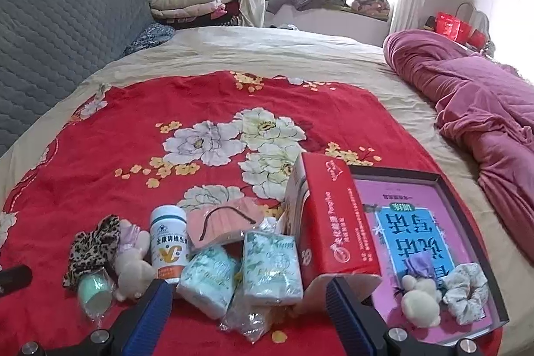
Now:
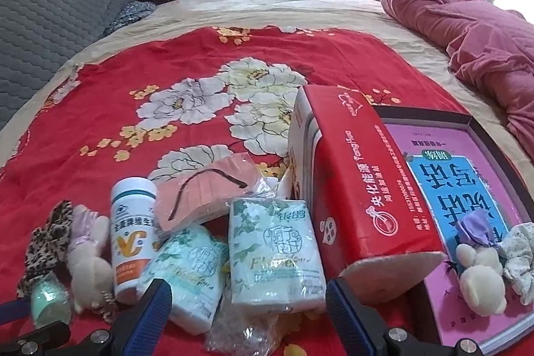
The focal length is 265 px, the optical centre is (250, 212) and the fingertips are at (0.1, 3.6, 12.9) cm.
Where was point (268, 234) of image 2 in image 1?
[269, 256]
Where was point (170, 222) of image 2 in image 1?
[200, 242]
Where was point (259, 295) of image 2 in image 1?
[261, 291]
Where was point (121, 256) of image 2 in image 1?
[162, 261]
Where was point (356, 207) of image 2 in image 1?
[324, 244]
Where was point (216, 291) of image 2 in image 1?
[230, 290]
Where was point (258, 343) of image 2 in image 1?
[257, 324]
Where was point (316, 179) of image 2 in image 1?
[302, 223]
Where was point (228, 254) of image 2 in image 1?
[240, 266]
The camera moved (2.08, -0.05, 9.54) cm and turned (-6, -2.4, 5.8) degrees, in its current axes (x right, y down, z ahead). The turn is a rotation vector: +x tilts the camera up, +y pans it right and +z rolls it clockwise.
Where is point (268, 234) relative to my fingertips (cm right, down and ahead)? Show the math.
In image 1: (269, 256)
Lens distortion: small
With the camera's turn undone = (269, 256) rotated by (6, 2.4, -5.8) degrees = (283, 225)
Disparity in x = 283 − 268 = 15 px
Pixels from centre = 283 − 250 = 33 px
Depth = (focal length × move right − pixels from centre × move ahead) ÷ disparity = (265 × 2.08 − 33 × 9.54) ÷ 15 = (551.2 − 314.82) ÷ 15 = 236.38 ÷ 15 = 15.8 cm
Right of the camera = (x − centre x) × depth ÷ focal length = (268 − 250) × 15.8 ÷ 265 = 1.1 cm
Down from the camera = (y − centre y) × depth ÷ focal length = (234 − 212) × 15.8 ÷ 265 = 1.3 cm
Offset = (right, down, depth) − fingertips = (1.1, 1.3, 15.8) − (0.1, 3.6, 12.9) = (1.0, -2.3, 2.9) cm
Would closing now pinch that exact spot? no
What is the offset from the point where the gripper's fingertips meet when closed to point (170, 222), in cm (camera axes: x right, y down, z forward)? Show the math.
In image 1: (200, 242)
Lens distortion: small
With the camera's turn undone = (200, 242) rotated by (6, 2.4, -5.8) degrees = (214, 218)
Disparity in x = 214 − 170 = 44 px
Pixels from centre = 214 − 250 = -36 px
Depth = (focal length × move right − pixels from centre × move ahead) ÷ disparity = (265 × 2.08 − (-36) × 9.54) ÷ 44 = (551.2 − (-343.44)) ÷ 44 = 894.64 ÷ 44 = 20.3 cm
Right of the camera ≈ -6.3 cm
Down from the camera ≈ 0.8 cm
Offset = (right, down, depth) − fingertips = (-6.3, 0.8, 20.3) − (0.1, 3.6, 12.9) = (-6.4, -2.8, 7.4) cm
Would closing now pinch that exact spot? no
